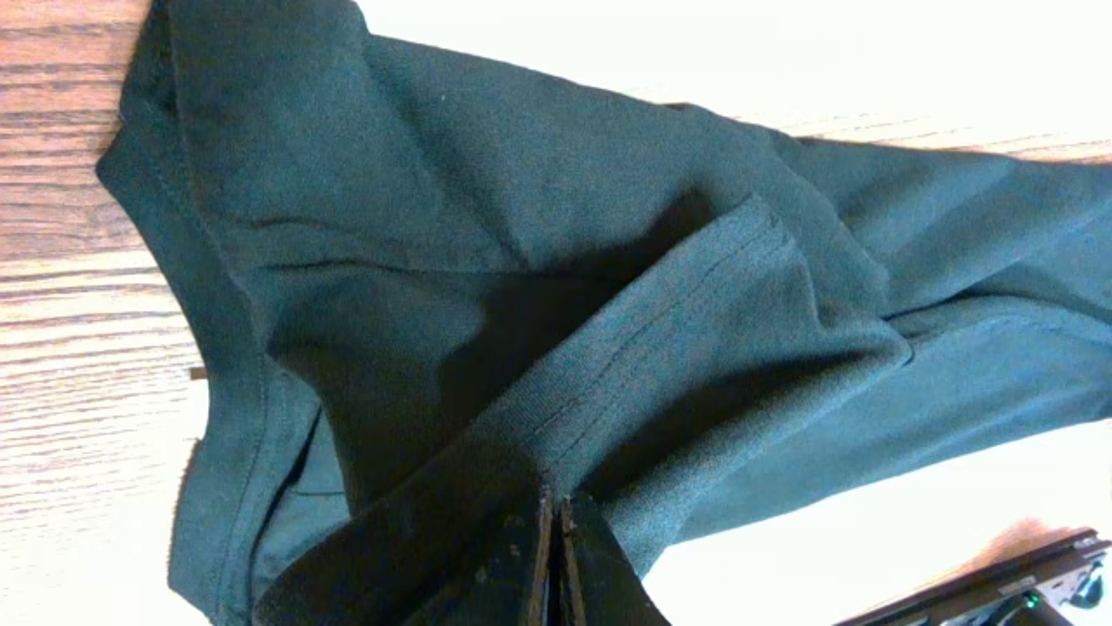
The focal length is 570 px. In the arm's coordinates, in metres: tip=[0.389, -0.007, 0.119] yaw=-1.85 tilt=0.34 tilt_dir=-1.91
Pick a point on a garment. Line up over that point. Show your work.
Garment: at (539, 284)
Going straight down, the gripper lands at: (442, 265)
Gap right in the picture ≈ 0.034 m
Gap up in the picture ≈ -0.010 m
Picture right, in the arm's axes = (cos(yaw), sin(yaw)) = (cos(-1.85), sin(-1.85)) = (-0.276, -0.961)
Picture up, in the arm's axes = (-sin(yaw), cos(yaw)) = (0.961, -0.276)
Move = gap right · picture right + gap up · picture up = 0.034 · (-0.276, -0.961) + (-0.010) · (0.961, -0.276) = (-0.019, -0.030) m
New position = tip + move = (0.389, -0.007) + (-0.019, -0.030) = (0.370, -0.037) m
Distance to move = √((-0.019)² + (-0.030)²) = 0.036 m
Lined up before the move (within 0.02 m)? 0.036 ≥ 0.02, so no
